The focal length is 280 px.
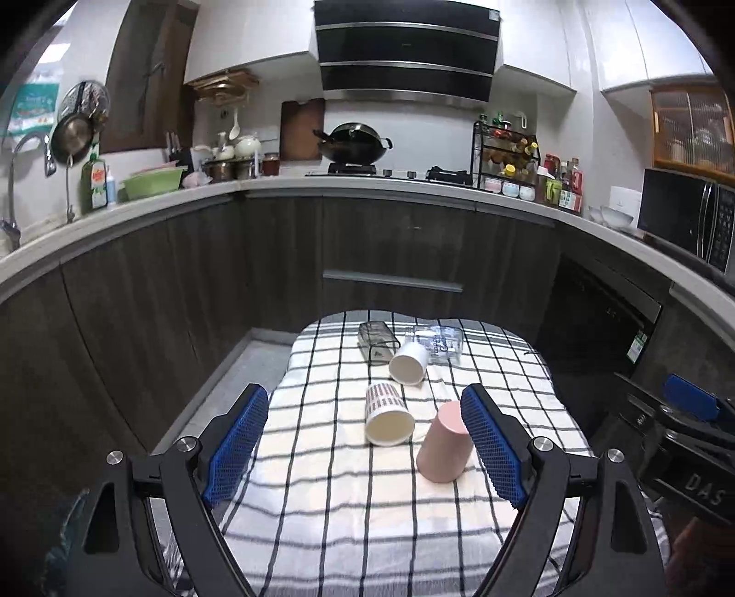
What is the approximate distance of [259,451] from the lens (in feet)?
1.192

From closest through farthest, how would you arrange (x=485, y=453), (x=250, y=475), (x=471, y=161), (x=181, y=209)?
(x=485, y=453) < (x=250, y=475) < (x=181, y=209) < (x=471, y=161)

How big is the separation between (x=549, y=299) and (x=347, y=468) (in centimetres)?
111.0

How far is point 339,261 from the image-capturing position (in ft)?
3.798

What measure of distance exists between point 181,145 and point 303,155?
0.796 meters

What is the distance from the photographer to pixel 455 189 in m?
0.940

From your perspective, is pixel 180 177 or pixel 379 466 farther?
pixel 180 177

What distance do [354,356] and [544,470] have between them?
543mm

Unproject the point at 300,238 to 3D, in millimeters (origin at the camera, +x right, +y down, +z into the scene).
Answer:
(-268, -305, 1129)

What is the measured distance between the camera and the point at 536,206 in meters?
0.901

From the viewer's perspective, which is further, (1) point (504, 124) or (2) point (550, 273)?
(1) point (504, 124)

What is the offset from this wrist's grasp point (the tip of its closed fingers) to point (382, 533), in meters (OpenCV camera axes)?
(0.022, 0.236, 0.134)

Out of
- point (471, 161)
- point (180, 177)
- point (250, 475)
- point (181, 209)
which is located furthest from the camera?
point (471, 161)

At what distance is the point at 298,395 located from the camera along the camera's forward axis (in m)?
0.481

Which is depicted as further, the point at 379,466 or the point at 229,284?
the point at 229,284

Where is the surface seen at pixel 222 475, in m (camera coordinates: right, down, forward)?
(-0.042, 0.049, 0.066)

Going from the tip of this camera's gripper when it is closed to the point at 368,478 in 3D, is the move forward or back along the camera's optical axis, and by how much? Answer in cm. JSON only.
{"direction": "forward", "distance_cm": 20.9}

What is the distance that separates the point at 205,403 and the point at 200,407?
1.18 inches

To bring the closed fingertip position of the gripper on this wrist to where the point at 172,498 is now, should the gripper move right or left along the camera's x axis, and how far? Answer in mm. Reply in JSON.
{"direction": "left", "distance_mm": 49}

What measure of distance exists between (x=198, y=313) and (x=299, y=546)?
3.015ft

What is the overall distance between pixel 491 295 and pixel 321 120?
131.8 cm

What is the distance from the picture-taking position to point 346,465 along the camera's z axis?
358 mm

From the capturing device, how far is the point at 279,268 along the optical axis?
120.9 cm

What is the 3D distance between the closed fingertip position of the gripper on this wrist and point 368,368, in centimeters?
44.1

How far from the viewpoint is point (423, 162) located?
1.406 meters

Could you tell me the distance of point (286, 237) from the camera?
1.136 meters

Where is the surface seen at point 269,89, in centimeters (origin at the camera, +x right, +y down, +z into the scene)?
(-58.1, -134.6, 125.0)
